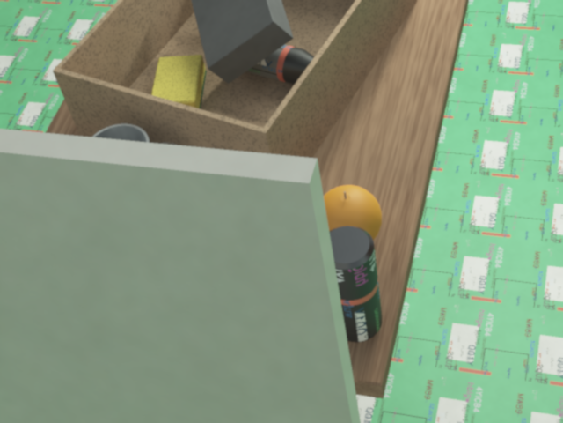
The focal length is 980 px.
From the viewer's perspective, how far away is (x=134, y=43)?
130.3 cm

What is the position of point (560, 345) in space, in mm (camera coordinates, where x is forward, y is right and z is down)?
(1789, 512, 246)

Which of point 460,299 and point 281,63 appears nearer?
point 281,63

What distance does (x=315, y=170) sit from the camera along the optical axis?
0.575 m

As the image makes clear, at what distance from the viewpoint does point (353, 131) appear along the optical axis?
121.3 cm

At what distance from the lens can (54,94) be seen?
8.036 feet

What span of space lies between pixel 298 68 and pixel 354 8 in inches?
4.43

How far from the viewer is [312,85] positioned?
3.719 feet

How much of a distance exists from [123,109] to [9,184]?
535 millimetres

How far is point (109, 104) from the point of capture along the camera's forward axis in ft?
3.857

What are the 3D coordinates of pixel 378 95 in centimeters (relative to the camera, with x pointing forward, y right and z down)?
(124.8, 12.4, -14.8)

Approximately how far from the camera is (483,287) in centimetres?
189.5

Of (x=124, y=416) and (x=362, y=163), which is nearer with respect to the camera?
(x=124, y=416)

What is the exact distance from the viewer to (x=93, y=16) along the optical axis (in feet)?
8.652

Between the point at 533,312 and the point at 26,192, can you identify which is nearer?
the point at 26,192

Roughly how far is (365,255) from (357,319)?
3.55 inches

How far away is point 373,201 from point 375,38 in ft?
0.959

